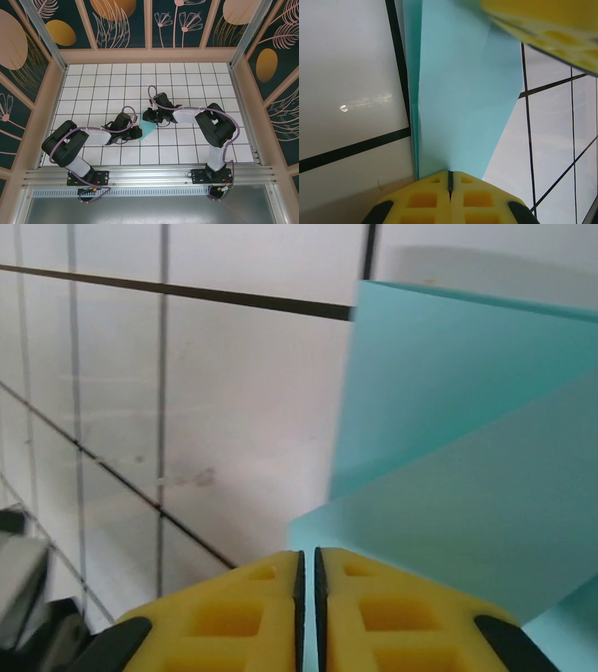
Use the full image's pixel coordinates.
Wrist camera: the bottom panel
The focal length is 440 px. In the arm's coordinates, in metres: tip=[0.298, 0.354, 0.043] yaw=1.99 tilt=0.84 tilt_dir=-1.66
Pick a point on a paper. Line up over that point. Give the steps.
Paper: pixel (480, 438)
Where the gripper would land: (392, 531)
Error right in the image ≈ 0.030 m
Error up in the image ≈ 0.030 m
Image right, in the arm's axes = (cos(yaw), sin(yaw)) = (cos(1.99), sin(1.99)) = (-0.407, 0.913)
Image up, in the arm's axes = (-sin(yaw), cos(yaw)) = (-0.913, -0.407)
Move = error right * image right + error up * image up = 0.030 * (-0.407, 0.913) + 0.030 * (-0.913, -0.407) = (-0.040, 0.015) m
New position = tip + move = (0.298, 0.354) + (-0.040, 0.015) = (0.258, 0.369) m
Length of the move = sqrt((-0.040)^2 + 0.015^2) = 0.043 m
Lined up before moving (within 0.02 m)? 0.043 >= 0.02, so no
